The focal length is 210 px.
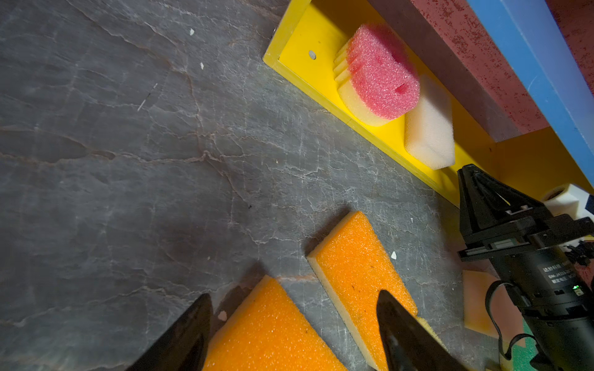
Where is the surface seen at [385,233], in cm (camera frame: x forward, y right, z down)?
(24.3, 10.4, 5.3)

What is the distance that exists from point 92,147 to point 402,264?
29.9cm

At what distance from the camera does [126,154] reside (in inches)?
5.38

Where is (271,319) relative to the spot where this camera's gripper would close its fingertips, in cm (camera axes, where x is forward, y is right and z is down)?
(4.8, -1.5, 3.5)

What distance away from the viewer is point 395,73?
22.8cm

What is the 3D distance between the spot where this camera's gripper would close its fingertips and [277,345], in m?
0.069

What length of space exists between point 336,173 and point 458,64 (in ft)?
1.572

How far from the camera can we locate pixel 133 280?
0.412 ft

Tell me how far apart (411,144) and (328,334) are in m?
0.222

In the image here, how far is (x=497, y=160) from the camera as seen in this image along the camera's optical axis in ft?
1.413

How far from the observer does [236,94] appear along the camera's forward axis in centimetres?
18.5

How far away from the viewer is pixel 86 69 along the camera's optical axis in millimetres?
136

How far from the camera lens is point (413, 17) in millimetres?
404

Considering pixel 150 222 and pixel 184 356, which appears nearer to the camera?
pixel 184 356

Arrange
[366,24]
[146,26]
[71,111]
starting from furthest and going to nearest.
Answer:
1. [366,24]
2. [146,26]
3. [71,111]

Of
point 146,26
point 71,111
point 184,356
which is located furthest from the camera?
point 146,26

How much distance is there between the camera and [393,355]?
0.081 m

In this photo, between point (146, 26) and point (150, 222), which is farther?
point (146, 26)

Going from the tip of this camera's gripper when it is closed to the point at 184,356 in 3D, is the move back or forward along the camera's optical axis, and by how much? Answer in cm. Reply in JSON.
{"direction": "back", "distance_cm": 2.2}

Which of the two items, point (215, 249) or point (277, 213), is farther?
point (277, 213)

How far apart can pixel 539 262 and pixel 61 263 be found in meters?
0.370

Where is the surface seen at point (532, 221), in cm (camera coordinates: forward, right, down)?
(19.8, 22.5, 3.3)

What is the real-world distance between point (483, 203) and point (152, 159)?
32.6 cm

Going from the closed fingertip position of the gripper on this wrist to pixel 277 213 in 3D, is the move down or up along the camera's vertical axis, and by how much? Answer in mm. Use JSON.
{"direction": "up", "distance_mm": 27}

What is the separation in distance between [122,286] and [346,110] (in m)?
0.235

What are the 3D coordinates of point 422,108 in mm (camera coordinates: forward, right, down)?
(275, 168, -93)

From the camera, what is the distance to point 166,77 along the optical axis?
0.522 ft
